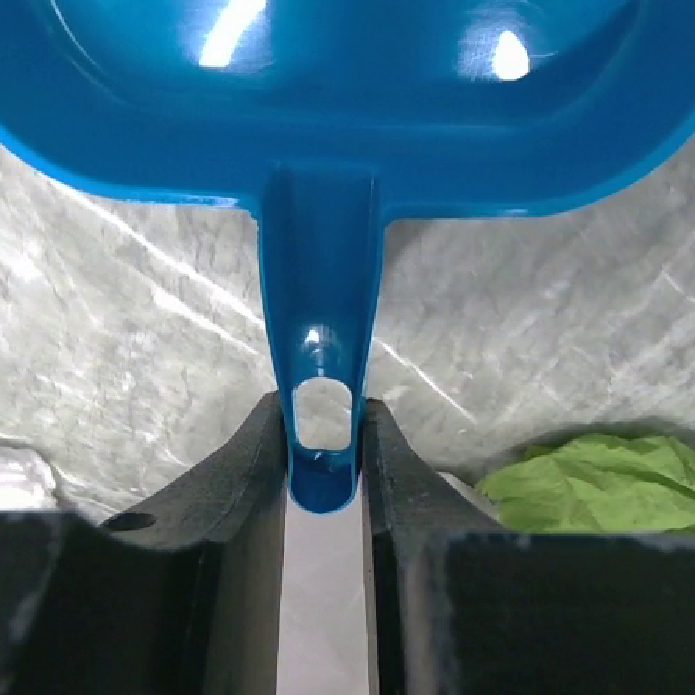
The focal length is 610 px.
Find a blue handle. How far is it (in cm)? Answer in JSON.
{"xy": [318, 217], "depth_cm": 10.5}
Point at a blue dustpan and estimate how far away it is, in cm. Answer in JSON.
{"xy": [338, 98], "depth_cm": 11.7}
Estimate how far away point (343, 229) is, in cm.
10.6
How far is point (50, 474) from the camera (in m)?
0.23
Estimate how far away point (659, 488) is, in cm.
19.9
